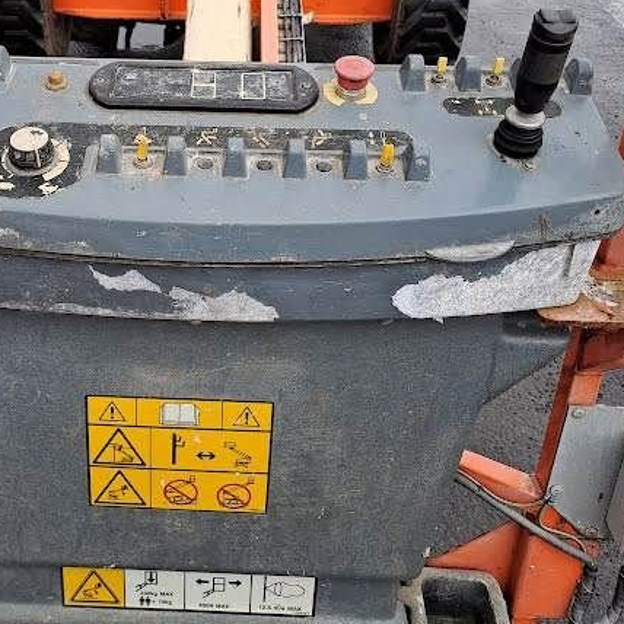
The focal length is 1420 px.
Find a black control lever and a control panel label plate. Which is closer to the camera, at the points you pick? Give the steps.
Black control lever: at (535, 83), depth ≈ 122.2 cm
Control panel label plate: at (187, 592), depth ≈ 152.4 cm
Comparison: 122.2 < 152.4
Closer: black control lever
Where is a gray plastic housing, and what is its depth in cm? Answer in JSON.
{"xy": [213, 200], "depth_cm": 121.1}
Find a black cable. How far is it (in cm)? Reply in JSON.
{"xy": [524, 521], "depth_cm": 154.5}
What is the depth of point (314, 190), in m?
1.222
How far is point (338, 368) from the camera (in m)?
1.321
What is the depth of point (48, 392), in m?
1.348
